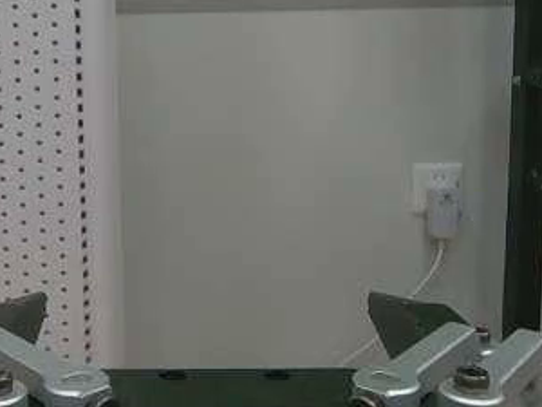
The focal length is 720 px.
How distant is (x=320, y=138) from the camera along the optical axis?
1.188 m

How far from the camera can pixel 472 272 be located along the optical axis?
4.191ft

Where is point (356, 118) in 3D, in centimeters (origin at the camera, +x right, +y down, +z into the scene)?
(13.8, -14.1, 119.2)

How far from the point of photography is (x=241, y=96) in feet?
3.782

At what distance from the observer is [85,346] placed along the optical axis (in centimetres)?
65.9

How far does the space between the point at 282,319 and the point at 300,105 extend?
1.189 feet

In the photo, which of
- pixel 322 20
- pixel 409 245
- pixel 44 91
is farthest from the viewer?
pixel 409 245

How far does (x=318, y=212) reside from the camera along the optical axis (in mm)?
1214

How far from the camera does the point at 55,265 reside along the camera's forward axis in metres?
0.635

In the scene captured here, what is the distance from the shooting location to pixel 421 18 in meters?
1.176

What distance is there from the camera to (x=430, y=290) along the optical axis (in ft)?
4.173

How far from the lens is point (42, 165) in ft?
2.019

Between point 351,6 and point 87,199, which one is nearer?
point 87,199

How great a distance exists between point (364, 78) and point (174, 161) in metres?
0.338

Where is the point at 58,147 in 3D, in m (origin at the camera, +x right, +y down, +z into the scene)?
(-0.189, -0.049, 0.615)

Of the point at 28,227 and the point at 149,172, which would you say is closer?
the point at 28,227

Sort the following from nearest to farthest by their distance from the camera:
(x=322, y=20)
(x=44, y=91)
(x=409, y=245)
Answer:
(x=44, y=91)
(x=322, y=20)
(x=409, y=245)

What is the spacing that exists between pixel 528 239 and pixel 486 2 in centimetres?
38.5

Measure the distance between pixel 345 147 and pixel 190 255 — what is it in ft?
1.029

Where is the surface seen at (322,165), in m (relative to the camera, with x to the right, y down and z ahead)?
(0.082, -0.064, 1.198)

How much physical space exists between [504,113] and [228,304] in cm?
55.9

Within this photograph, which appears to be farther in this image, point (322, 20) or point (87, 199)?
point (322, 20)

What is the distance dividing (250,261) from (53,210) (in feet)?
2.014
